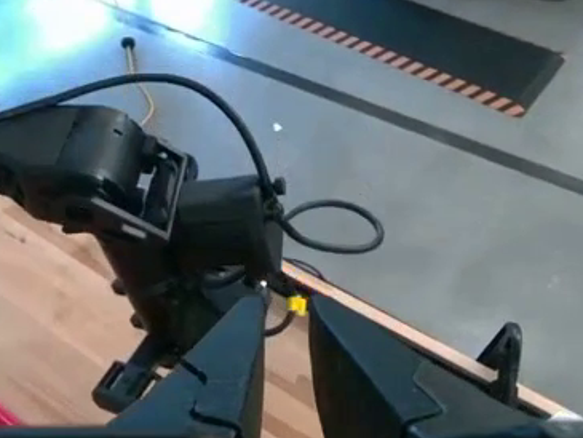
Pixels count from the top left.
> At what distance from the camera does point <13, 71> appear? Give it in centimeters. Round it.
227cm
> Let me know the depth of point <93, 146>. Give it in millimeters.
311mm
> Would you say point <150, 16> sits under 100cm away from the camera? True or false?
False
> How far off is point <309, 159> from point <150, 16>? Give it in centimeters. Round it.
124cm
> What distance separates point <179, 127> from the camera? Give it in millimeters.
2052mm
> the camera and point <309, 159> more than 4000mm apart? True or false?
False
